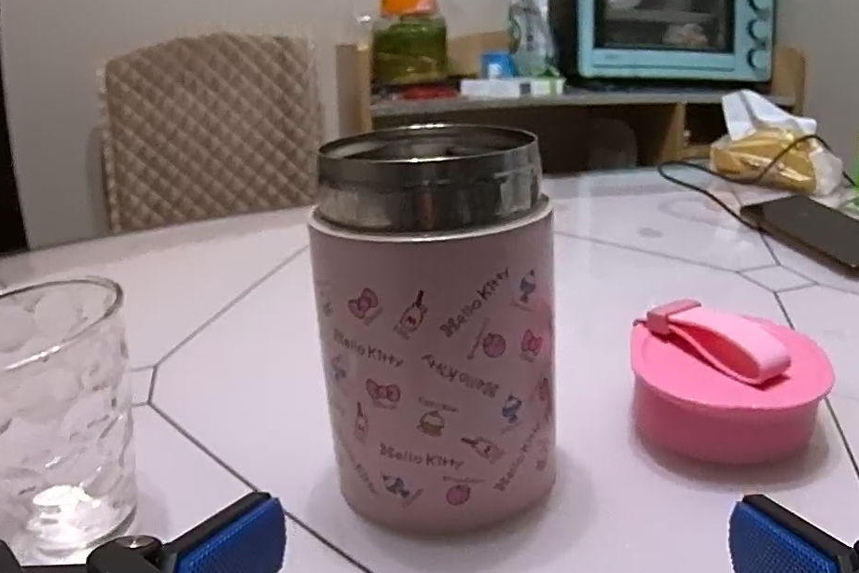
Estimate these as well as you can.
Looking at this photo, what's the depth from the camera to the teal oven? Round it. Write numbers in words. One hundred twenty centimetres
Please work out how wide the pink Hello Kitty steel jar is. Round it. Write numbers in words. Seven centimetres
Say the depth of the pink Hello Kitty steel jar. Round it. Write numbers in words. Twenty centimetres
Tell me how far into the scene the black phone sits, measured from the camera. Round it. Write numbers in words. Fifty centimetres
